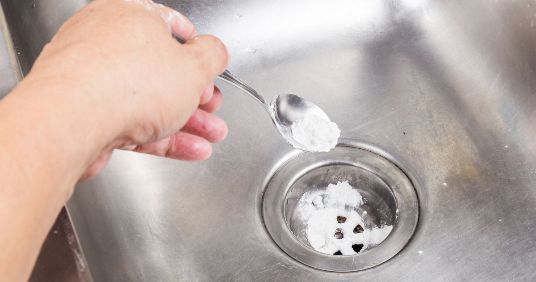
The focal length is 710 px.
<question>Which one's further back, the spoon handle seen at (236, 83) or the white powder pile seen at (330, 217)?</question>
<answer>The white powder pile</answer>
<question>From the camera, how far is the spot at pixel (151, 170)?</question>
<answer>48.7cm</answer>
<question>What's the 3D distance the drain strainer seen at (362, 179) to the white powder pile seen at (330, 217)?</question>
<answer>3.5cm</answer>
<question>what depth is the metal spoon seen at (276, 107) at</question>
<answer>48.1cm</answer>
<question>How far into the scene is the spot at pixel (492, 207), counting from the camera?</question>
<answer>45.6cm</answer>
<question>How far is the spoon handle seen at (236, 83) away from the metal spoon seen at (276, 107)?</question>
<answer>5.8cm</answer>
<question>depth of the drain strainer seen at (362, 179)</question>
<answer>49.4cm</answer>
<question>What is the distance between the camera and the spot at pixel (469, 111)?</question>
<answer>50.0cm</answer>
